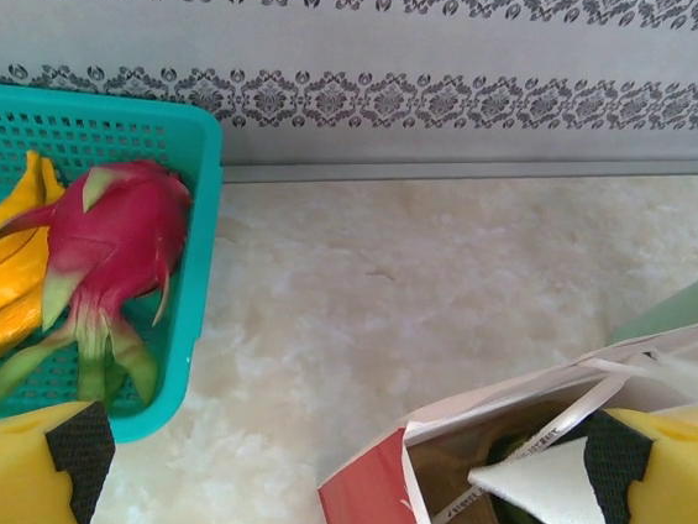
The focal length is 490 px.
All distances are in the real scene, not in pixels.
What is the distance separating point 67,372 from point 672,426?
1.252 ft

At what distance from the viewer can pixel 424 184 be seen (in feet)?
1.761

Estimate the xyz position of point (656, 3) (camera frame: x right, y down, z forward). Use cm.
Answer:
(28.2, -23.7, 43.8)

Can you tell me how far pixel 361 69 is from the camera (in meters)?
0.450

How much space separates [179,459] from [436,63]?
0.407 metres

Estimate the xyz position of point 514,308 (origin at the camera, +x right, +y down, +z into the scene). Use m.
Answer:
(0.161, 0.045, 0.476)

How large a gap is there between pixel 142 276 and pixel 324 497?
0.685 feet

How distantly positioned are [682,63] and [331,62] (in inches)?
14.84

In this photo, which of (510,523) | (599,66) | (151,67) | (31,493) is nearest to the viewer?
(31,493)

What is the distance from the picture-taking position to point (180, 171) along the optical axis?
0.426 meters

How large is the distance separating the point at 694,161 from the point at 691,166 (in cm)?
1.6

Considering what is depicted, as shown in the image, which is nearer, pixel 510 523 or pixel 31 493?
pixel 31 493

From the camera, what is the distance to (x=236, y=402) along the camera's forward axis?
38.9 cm

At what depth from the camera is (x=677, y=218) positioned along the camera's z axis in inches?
22.68

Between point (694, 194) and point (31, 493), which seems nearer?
point (31, 493)

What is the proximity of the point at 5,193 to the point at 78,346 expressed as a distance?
0.193 m

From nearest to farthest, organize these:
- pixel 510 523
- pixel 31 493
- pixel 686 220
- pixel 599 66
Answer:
pixel 31 493 → pixel 510 523 → pixel 599 66 → pixel 686 220

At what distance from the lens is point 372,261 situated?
476 millimetres

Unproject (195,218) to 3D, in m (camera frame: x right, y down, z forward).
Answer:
(-0.109, -0.031, 0.345)

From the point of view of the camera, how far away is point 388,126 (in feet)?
1.705

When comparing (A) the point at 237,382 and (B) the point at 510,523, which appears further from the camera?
(A) the point at 237,382

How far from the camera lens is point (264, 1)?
1.238 feet

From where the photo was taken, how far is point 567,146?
0.597m
